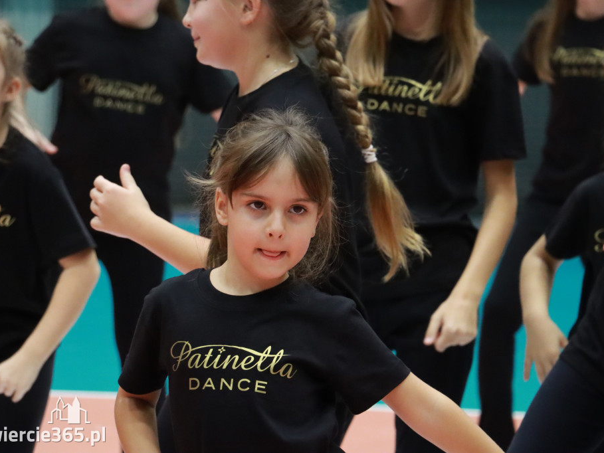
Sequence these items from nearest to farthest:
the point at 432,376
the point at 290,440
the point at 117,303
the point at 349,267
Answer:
1. the point at 290,440
2. the point at 349,267
3. the point at 432,376
4. the point at 117,303

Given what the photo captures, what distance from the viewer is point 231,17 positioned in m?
4.29

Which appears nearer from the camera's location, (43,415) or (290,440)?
(290,440)

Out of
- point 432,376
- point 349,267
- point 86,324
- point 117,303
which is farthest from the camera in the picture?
point 86,324

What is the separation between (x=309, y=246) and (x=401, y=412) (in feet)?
1.82

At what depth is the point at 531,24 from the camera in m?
8.21

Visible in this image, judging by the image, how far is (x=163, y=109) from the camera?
24.2ft

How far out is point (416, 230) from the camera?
541 centimetres

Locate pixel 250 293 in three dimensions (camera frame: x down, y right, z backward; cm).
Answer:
(13, -10, -361)

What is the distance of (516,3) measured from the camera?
19.0 meters

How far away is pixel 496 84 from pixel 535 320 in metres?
0.71

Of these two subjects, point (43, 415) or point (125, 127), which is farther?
point (125, 127)

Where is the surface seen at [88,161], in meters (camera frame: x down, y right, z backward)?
(-0.26, -0.84, -7.24)

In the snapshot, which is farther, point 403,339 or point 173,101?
point 173,101

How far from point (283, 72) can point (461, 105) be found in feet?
4.32

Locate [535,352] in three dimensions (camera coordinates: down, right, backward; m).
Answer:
(0.37, 0.69, -5.41)

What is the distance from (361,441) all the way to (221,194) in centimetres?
400

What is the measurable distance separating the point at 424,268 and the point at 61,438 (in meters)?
1.77

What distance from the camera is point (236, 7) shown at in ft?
14.1

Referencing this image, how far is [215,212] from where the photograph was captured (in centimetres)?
393

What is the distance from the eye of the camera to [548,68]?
778cm

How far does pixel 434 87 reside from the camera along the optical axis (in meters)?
5.41

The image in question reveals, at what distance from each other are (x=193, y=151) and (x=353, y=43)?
45.4 ft
